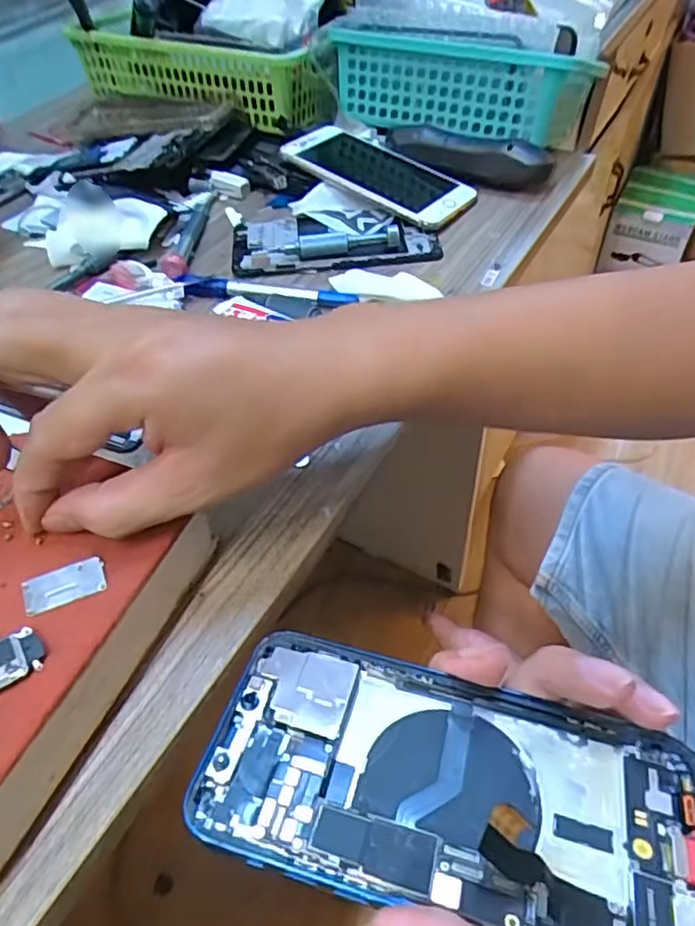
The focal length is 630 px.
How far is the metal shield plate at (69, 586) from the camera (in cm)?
25.0
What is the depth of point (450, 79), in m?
0.526
